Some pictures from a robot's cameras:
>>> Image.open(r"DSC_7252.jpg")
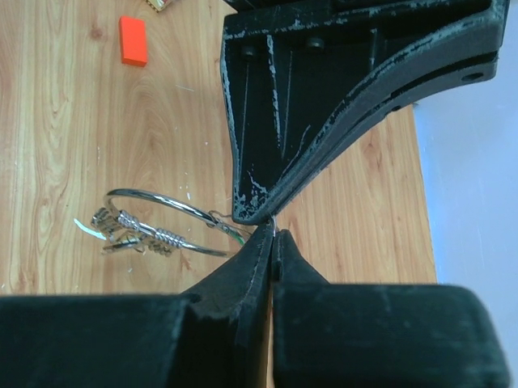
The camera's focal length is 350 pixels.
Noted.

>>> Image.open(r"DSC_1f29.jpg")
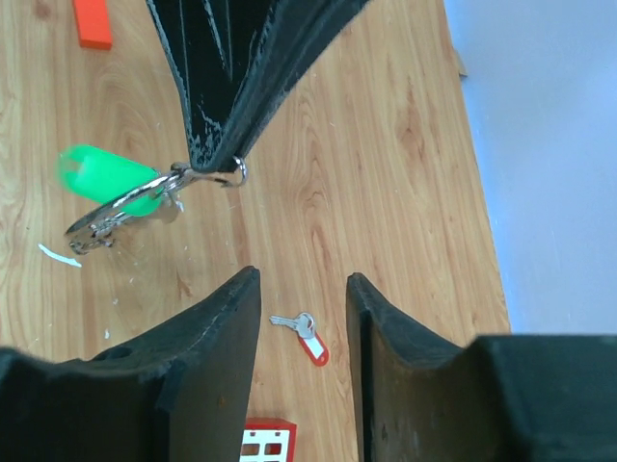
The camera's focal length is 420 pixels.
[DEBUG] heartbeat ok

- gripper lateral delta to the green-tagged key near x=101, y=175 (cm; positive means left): 9
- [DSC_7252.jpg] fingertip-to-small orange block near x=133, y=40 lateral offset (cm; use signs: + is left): 16
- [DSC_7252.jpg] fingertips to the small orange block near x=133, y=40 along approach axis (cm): 29
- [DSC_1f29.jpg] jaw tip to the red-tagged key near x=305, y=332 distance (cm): 29
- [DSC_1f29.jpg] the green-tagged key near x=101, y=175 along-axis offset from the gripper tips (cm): 5
